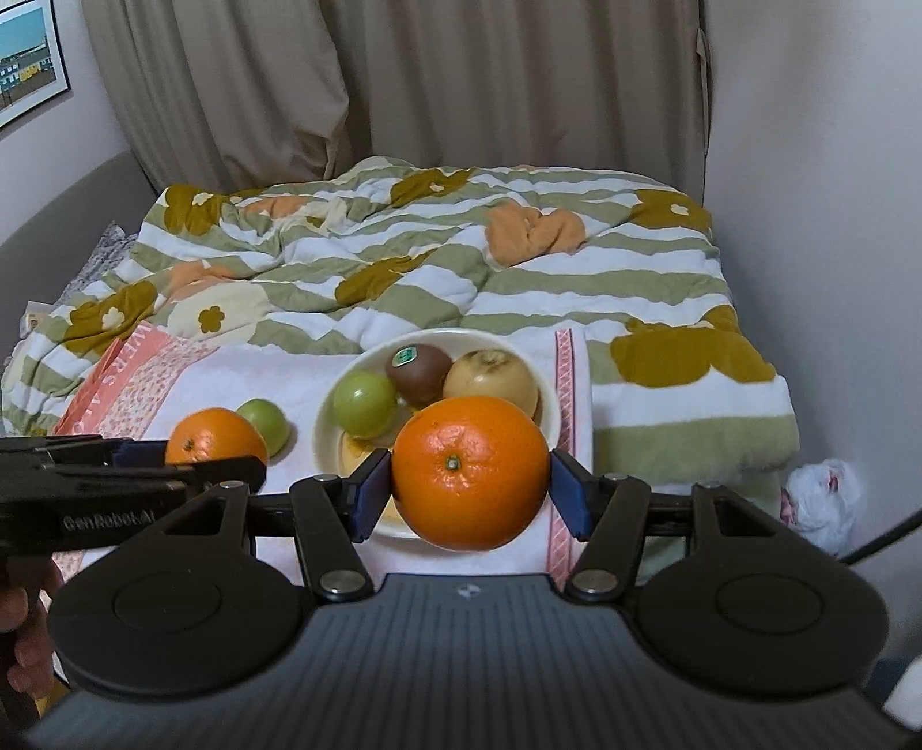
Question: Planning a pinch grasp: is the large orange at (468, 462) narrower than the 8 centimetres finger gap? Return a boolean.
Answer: true

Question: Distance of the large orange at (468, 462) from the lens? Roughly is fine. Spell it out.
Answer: twelve centimetres

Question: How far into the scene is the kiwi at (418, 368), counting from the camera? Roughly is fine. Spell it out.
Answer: thirty-six centimetres

